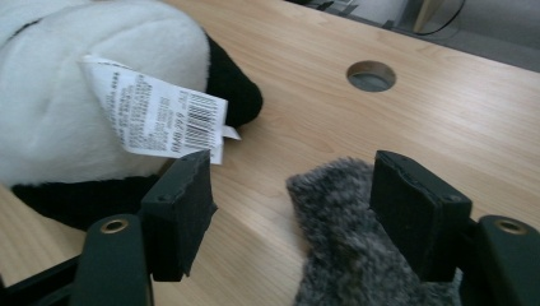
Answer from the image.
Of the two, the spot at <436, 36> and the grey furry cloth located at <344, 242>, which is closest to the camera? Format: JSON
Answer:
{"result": "grey furry cloth located at <344, 242>"}
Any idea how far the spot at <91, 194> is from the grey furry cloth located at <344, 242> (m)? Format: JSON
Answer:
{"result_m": 0.148}
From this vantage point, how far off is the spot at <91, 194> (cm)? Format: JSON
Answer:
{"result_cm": 16.3}
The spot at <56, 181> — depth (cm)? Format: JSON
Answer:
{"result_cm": 15.6}
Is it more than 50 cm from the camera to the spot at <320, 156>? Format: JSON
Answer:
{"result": false}
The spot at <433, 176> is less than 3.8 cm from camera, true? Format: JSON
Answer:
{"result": false}
